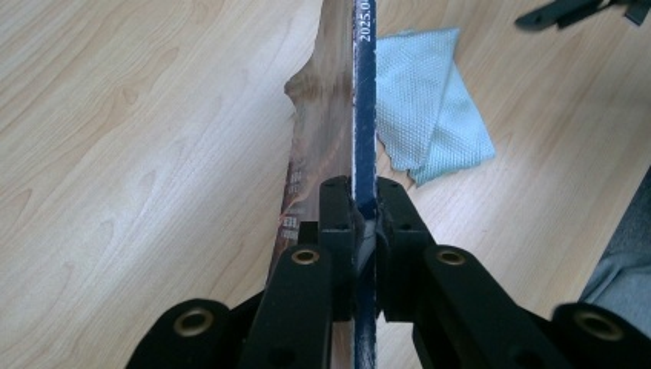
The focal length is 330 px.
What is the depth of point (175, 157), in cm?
27.6
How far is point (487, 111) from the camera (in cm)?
31.6
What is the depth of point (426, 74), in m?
0.301
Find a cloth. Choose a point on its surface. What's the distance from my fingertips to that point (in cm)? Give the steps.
Where the fingertips would meet: pixel (354, 207), depth ≈ 11.4 cm
Cloth: pixel (432, 134), depth ≈ 29.6 cm
Ahead = object depth − fingertip depth = 29.6 − 11.4 = 18.2 cm
Right of the fingertips ≈ 8.5 cm
Down from the fingertips ≈ -5.3 cm
Total distance = √(ahead² + right² + down²) = √(18.2² + 8.5² + (-5.3)²) = 20.8 cm
